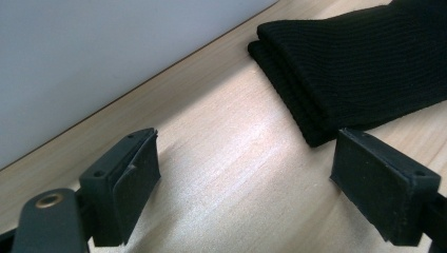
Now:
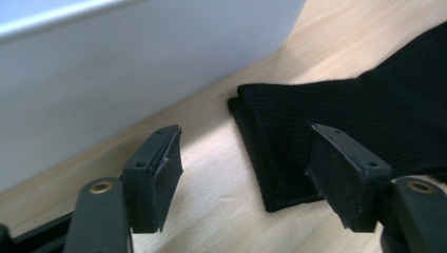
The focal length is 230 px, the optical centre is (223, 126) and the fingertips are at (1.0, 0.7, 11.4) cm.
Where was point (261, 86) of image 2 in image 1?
[287, 23]
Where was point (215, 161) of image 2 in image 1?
[237, 106]
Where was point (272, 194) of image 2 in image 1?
[310, 129]
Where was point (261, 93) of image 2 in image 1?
[288, 29]
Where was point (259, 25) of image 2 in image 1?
out of view
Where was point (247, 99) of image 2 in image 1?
[268, 38]
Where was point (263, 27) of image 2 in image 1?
out of view
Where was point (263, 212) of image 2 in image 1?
[304, 147]
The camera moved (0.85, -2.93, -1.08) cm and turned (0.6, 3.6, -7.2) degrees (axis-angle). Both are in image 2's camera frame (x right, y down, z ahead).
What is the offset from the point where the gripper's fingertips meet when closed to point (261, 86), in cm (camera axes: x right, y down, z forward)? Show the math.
Same point in image 1: (287, 23)
Lens distortion: small
Corrected for the turn = (287, 23) rotated by (-0.6, -3.6, 7.2) degrees = (283, 35)
Disparity in y = 35 - 86 = -51 px
Pixels from centre = 35 - 126 = -91 px
Depth = (focal length * move down - pixels from centre * move ahead) / disparity = (230 * (-2.93) - (-91) * (-1.08)) / (-51) = (-673.9 - 98.28) / (-51) = -772.18 / (-51) = 15.1 cm
Right of the camera = (x - centre x) * depth / focal length = (261 - 223) * 15.1 / 230 = 2.5 cm
Down from the camera = (y - centre y) * depth / focal length = (86 - 126) * 15.1 / 230 = -2.6 cm
From the fingertips = (right, down, depth) - fingertips = (2.5, -2.6, 15.1) - (1.0, 0.7, 11.4) = (1.5, -3.3, 3.7) cm
Between the fingers? no
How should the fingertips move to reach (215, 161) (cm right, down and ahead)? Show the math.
Same point in image 1: (237, 106)
Lens distortion: small
Corrected for the turn = (237, 106) rotated by (-0.6, -3.6, 7.2) degrees = (225, 109)
Disparity in y = 109 - 161 = -52 px
Pixels from centre = 109 - 126 = -17 px
Depth = (focal length * move down - pixels from centre * move ahead) / disparity = (230 * (-2.93) - (-17) * (-1.08)) / (-52) = (-673.9 - 18.36) / (-52) = -692.26 / (-52) = 13.3 cm
Right of the camera = (x - centre x) * depth / focal length = (215 - 223) * 13.3 / 230 = -0.5 cm
Down from the camera = (y - centre y) * depth / focal length = (161 - 126) * 13.3 / 230 = 2.0 cm
From the fingertips = (right, down, depth) - fingertips = (-0.5, 2.0, 13.3) - (1.0, 0.7, 11.4) = (-1.5, 1.3, 1.9) cm
Between the fingers? no
